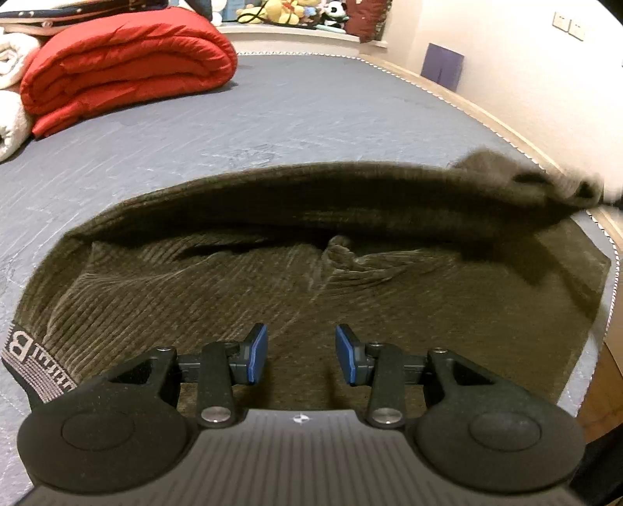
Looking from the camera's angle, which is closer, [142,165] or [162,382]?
[162,382]

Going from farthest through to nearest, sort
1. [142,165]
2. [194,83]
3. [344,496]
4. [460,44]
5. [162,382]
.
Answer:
[460,44], [194,83], [142,165], [162,382], [344,496]

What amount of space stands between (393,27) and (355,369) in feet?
6.609

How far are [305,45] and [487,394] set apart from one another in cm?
166.7

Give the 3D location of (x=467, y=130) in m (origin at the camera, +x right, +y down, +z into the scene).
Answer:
(0.524, -0.431, 0.770)

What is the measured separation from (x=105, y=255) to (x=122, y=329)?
0.077 meters

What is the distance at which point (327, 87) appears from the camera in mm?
811

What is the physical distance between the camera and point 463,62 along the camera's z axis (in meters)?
1.183

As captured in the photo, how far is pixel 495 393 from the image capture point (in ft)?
0.200

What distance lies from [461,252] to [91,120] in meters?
0.851

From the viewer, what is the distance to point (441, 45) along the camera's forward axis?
1.240m

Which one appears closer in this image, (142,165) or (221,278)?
(221,278)

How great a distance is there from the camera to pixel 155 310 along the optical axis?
21.3 centimetres

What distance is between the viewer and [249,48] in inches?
43.78

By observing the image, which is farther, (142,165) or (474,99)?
(474,99)

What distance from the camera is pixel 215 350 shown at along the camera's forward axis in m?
0.099

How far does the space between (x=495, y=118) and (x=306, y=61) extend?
867 mm

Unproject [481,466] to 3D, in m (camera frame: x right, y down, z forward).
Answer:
(0.034, 0.038, 0.038)

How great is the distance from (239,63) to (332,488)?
1292mm

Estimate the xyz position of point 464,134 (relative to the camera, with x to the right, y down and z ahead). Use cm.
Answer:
(48.5, -39.5, 73.1)

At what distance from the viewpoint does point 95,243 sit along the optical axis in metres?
0.226

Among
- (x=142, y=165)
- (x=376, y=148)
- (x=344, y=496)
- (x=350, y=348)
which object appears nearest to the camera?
(x=344, y=496)

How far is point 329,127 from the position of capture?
0.568 metres
